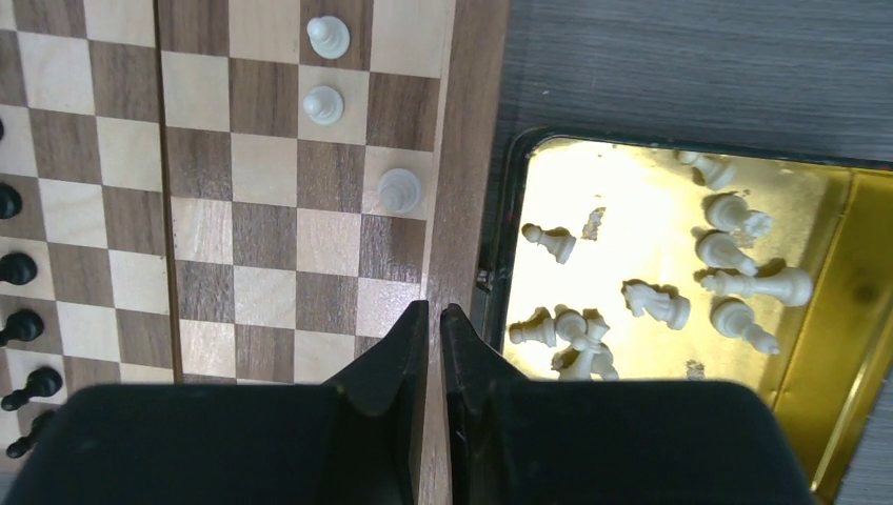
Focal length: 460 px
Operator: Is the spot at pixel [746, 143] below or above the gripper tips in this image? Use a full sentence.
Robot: In the image, the spot at pixel [746, 143] is above the gripper tips.
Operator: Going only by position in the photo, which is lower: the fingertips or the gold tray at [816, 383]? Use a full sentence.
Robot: In the photo, the gold tray at [816, 383] appears lower than the fingertips.
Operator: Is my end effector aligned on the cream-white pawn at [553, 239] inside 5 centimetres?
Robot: No
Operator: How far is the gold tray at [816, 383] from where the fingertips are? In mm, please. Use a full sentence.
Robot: The gap between the jaw tips and the gold tray at [816, 383] is about 215 millimetres.
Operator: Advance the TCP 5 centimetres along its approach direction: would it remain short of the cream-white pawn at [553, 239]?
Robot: Yes
